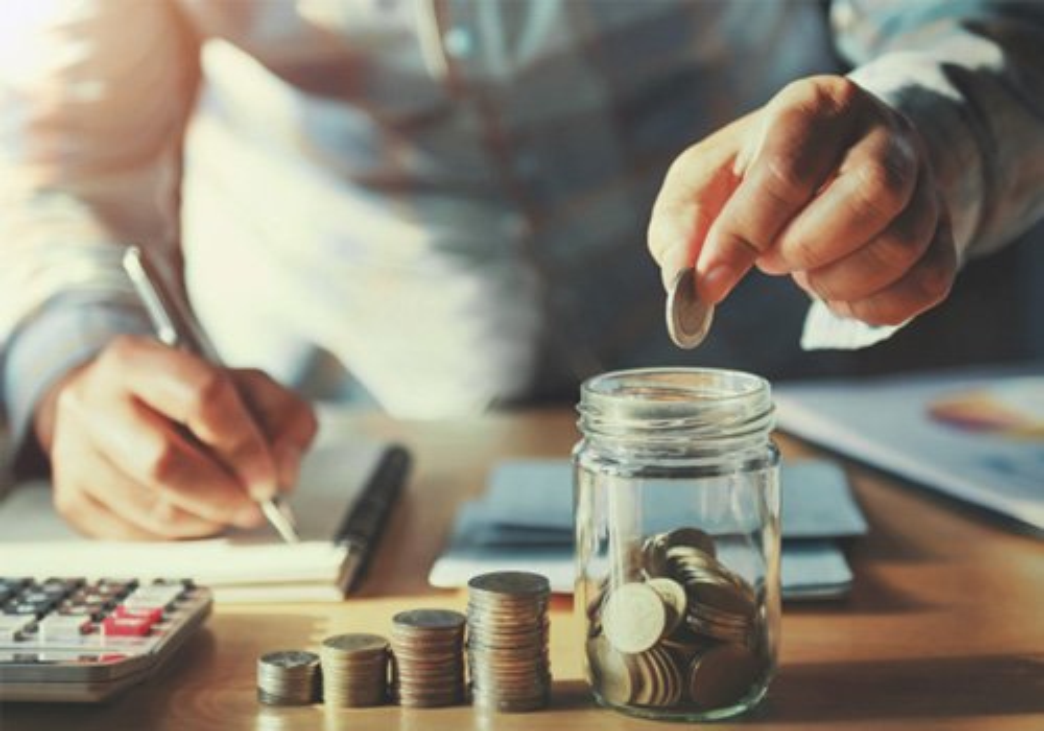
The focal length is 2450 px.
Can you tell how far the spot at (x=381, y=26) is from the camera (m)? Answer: 1.309
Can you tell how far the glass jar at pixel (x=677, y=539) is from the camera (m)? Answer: 0.790
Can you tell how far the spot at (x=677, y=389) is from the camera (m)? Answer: 0.820
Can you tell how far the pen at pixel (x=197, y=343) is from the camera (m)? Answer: 1.013
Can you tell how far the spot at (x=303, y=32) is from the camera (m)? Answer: 1.312
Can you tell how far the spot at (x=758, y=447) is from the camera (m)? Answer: 0.807
